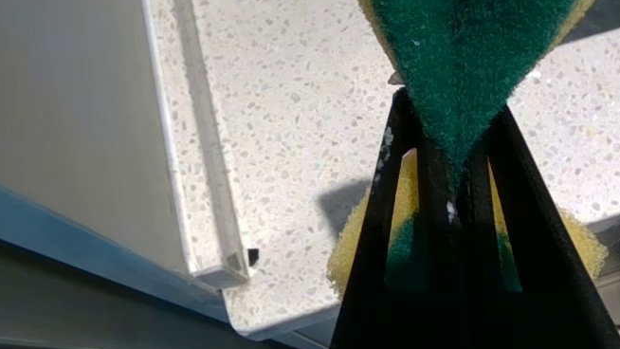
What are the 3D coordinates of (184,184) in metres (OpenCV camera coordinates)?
(-0.055, 0.004, 0.284)

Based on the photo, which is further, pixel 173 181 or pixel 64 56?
pixel 173 181

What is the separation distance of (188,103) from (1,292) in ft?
0.40

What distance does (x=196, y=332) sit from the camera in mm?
376

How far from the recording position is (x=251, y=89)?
348 mm

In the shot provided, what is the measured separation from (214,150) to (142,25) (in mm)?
70

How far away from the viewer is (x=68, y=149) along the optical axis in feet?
0.63

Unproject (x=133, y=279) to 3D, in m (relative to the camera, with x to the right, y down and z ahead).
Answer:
(-0.065, 0.038, 0.244)

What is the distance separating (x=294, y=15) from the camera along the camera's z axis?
36.1 centimetres

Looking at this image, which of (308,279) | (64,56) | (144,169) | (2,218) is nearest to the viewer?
(2,218)

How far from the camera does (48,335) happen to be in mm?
235

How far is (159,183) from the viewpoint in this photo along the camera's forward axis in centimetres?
26.7

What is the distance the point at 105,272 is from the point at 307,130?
141 millimetres

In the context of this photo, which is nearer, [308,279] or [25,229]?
[25,229]

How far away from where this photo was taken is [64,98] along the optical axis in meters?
0.20

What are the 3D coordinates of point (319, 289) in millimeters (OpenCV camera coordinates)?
(5, 55, 306)

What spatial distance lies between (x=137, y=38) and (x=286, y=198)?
0.346 feet

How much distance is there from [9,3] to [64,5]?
1.61 inches

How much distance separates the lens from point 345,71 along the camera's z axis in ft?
1.13

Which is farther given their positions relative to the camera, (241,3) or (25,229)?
(241,3)

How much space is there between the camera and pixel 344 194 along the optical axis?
32.0 centimetres

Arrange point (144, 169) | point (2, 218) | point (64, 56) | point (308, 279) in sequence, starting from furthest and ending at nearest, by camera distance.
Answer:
point (308, 279) > point (144, 169) > point (64, 56) > point (2, 218)

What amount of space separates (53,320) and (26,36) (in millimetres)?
105
